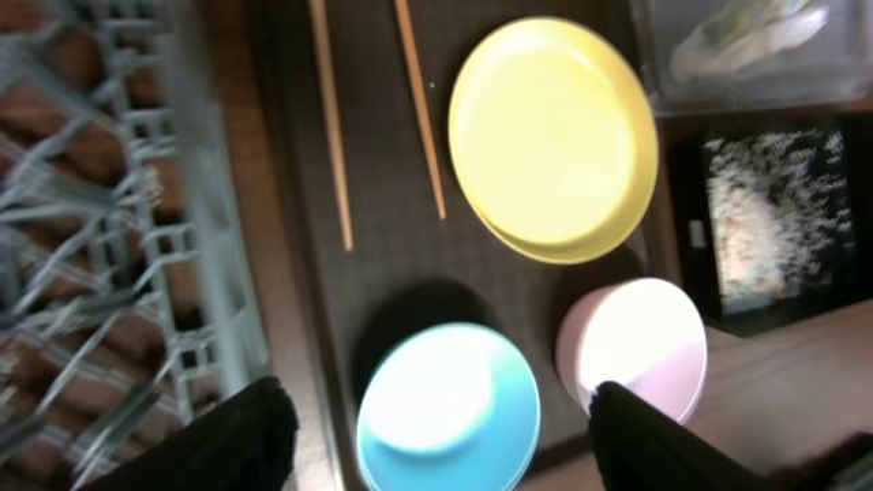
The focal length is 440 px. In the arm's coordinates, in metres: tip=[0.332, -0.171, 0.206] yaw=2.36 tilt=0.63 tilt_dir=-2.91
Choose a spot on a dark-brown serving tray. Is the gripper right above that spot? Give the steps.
Dark-brown serving tray: at (428, 273)
Spot straight below the gripper: (322, 316)
Offset right in the image ≈ 0.073 m
Offset up in the image ≈ 0.029 m
Image right, in the arm's axes = (cos(yaw), sin(yaw)) = (cos(2.36), sin(2.36)) = (-0.710, 0.704)
Image up, in the arm's axes = (-sin(yaw), cos(yaw)) = (-0.704, -0.710)
Move = offset right × image right + offset up × image up = 0.073 × (-0.710, 0.704) + 0.029 × (-0.704, -0.710) = (-0.072, 0.031) m
New position = tip + move = (0.332, -0.171) + (-0.072, 0.031) = (0.260, -0.140) m
Distance to move = √((-0.072)² + 0.031²) = 0.078 m
Lined up (within 0.02 m)? 0.078 ≥ 0.02, so no
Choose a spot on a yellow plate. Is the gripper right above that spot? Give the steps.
Yellow plate: at (553, 135)
Spot straight below the gripper: (322, 316)
Offset right in the image ≈ 0.172 m
Offset up in the image ≈ 0.139 m
Image right, in the arm's axes = (cos(yaw), sin(yaw)) = (cos(2.36), sin(2.36)) = (-0.710, 0.704)
Image up, in the arm's axes = (-sin(yaw), cos(yaw)) = (-0.704, -0.710)
Move = offset right × image right + offset up × image up = 0.172 × (-0.710, 0.704) + 0.139 × (-0.704, -0.710) = (-0.220, 0.022) m
New position = tip + move = (0.332, -0.171) + (-0.220, 0.022) = (0.112, -0.149) m
Distance to move = √((-0.220)² + 0.022²) = 0.221 m
Lined up (within 0.02 m)? 0.221 ≥ 0.02, so no
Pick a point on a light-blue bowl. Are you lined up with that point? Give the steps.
Light-blue bowl: at (480, 464)
Spot straight below the gripper: (322, 316)
Offset right in the image ≈ 0.105 m
Offset up in the image ≈ -0.102 m
Image right, in the arm's axes = (cos(yaw), sin(yaw)) = (cos(2.36), sin(2.36)) = (-0.710, 0.704)
Image up, in the arm's axes = (-sin(yaw), cos(yaw)) = (-0.704, -0.710)
Move = offset right × image right + offset up × image up = 0.105 × (-0.710, 0.704) + (-0.102) × (-0.704, -0.710) = (-0.003, 0.146) m
New position = tip + move = (0.332, -0.171) + (-0.003, 0.146) = (0.329, -0.025) m
Distance to move = √((-0.003)² + 0.146²) = 0.146 m
Lined up (within 0.02 m)? 0.146 ≥ 0.02, so no
